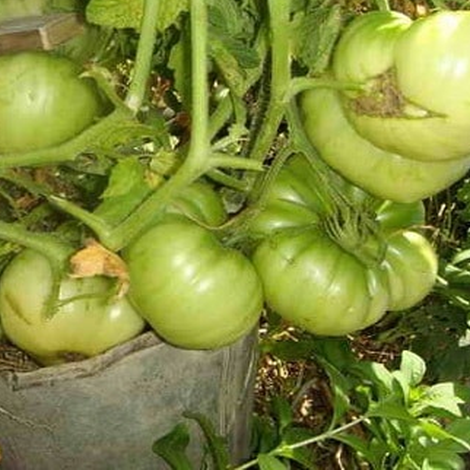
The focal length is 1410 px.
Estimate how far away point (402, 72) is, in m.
0.747
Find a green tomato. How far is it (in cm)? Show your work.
Pixel: (336, 251)
Edges: (250, 210), (424, 295)
Span in the image = sqrt((424 - 250)**2 + (295 - 210)**2) = 194 px
True span ~ 11.8 cm
Distance from the camera = focal length * true span / span in the image = 1410 * 11.8 / 194 = 85.8 cm
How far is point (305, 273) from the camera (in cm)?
84.5
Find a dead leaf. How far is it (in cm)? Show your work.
Pixel: (101, 264)
Edges: (76, 253), (127, 279)
Span in the image = sqrt((127 - 76)**2 + (279 - 253)**2) = 57 px
True span ~ 3.2 cm
Distance from the camera = focal length * true span / span in the image = 1410 * 3.2 / 57 = 79.2 cm
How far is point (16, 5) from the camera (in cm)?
92.0
